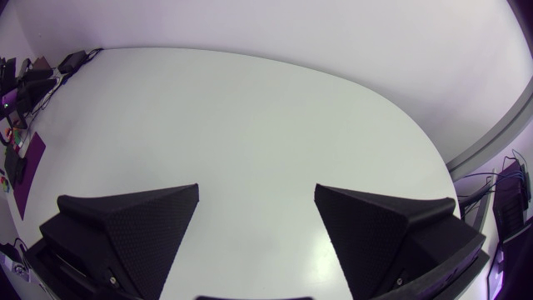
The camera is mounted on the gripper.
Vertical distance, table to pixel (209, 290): 0 centimeters
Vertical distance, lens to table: 34 centimeters
